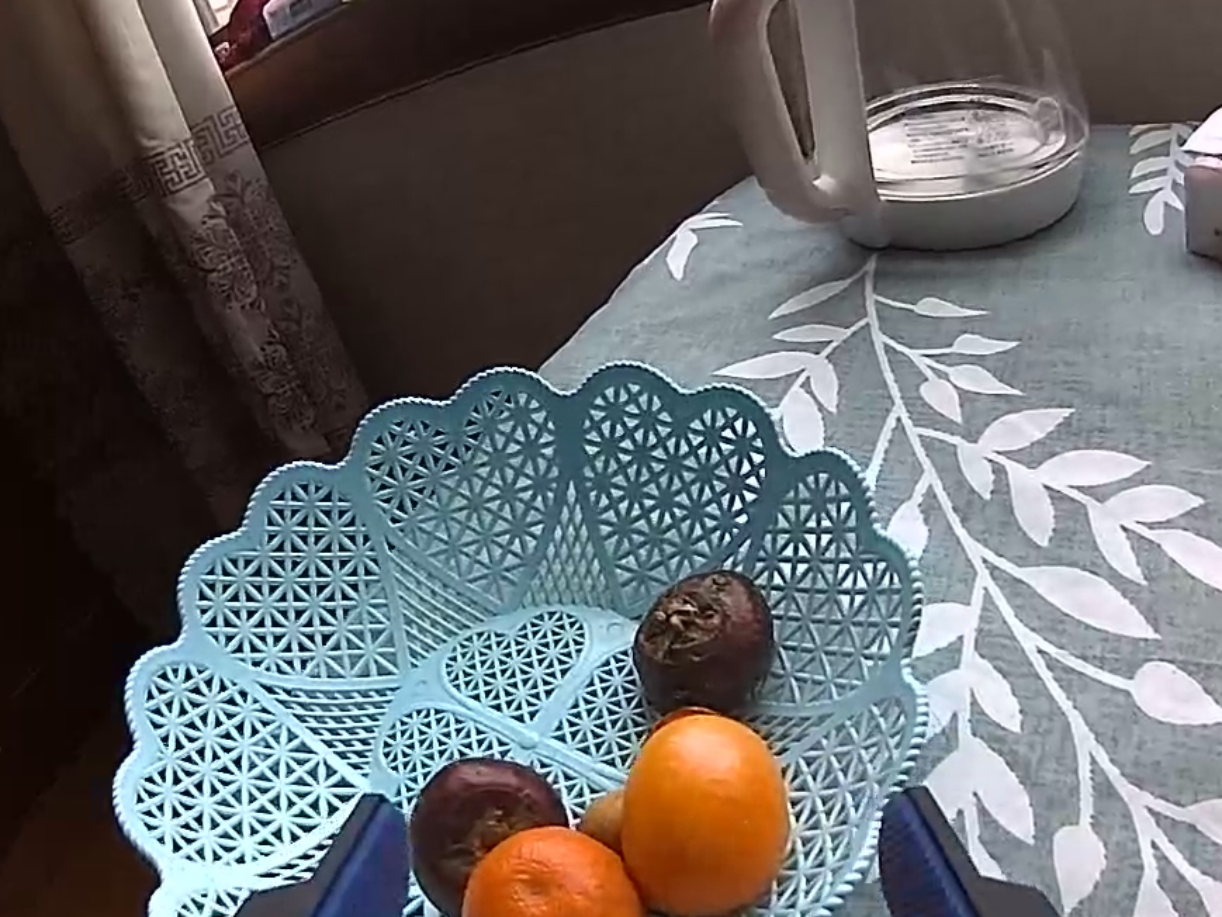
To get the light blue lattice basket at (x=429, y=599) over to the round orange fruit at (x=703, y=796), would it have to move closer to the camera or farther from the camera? closer
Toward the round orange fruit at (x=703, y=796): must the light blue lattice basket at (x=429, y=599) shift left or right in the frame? right
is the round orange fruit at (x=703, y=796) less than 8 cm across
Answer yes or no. yes
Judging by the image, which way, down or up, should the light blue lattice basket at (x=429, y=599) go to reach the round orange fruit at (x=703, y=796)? down
